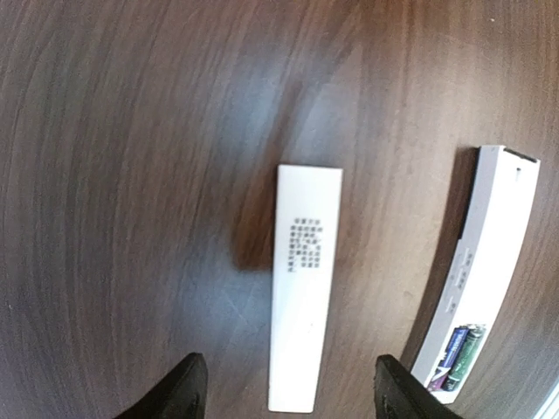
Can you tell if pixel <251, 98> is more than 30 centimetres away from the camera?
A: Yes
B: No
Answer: B
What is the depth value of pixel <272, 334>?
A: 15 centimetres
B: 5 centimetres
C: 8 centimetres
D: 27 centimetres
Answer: A
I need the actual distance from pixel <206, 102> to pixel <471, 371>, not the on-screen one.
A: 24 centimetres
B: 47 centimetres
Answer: A
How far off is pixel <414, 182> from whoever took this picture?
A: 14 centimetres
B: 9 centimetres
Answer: A
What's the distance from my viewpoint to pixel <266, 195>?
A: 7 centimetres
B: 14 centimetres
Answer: B
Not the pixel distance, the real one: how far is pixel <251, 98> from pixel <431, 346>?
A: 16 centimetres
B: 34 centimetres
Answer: A
